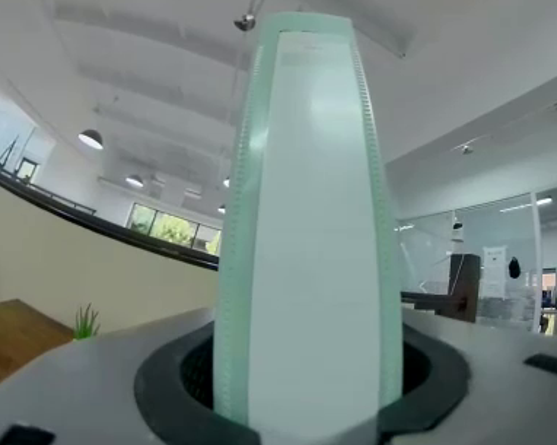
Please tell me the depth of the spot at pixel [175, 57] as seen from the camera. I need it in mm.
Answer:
2723
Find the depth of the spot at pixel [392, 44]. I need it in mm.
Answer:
1752
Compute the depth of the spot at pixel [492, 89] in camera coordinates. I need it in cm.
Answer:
88.6
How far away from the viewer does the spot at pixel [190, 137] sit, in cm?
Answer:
460.6
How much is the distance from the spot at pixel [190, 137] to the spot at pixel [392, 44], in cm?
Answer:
433.5
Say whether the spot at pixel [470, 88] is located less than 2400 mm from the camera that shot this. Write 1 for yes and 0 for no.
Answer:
1
